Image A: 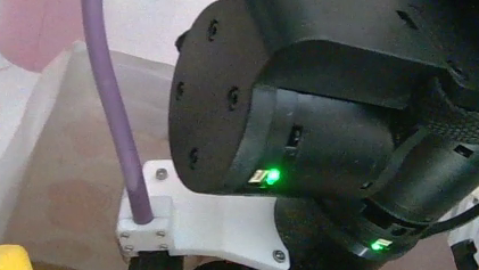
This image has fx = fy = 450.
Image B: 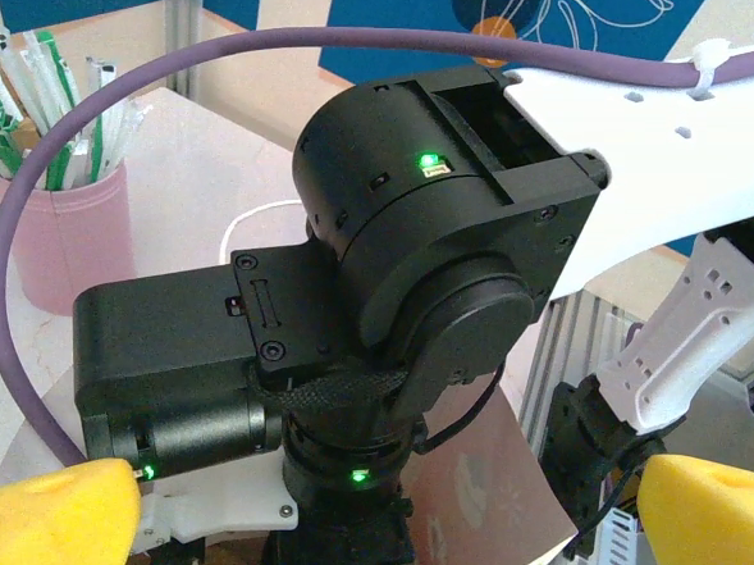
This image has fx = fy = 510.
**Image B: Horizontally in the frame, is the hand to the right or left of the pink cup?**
right

